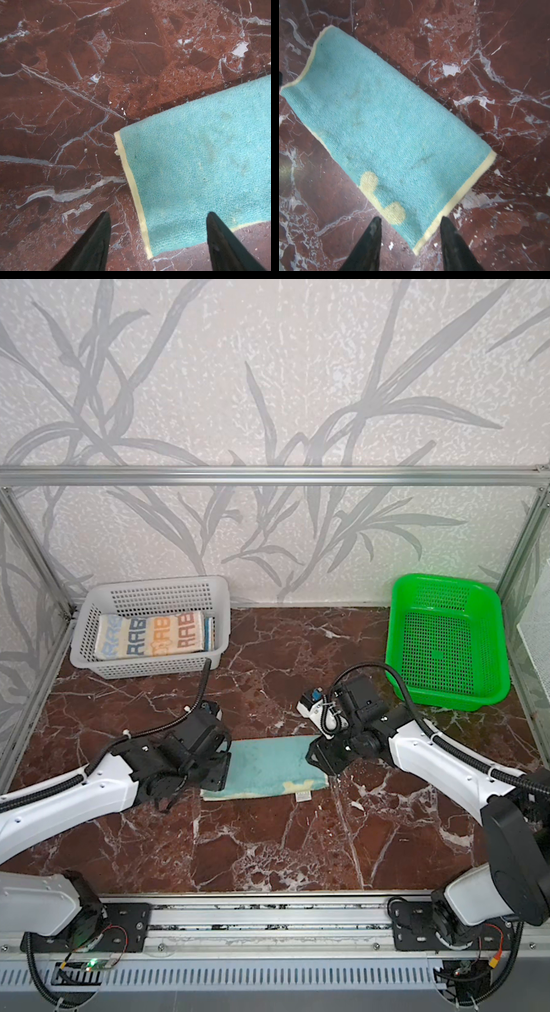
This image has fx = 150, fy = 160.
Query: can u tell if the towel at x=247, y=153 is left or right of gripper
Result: Right.
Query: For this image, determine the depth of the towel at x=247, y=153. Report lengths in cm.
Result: 15.4 cm.
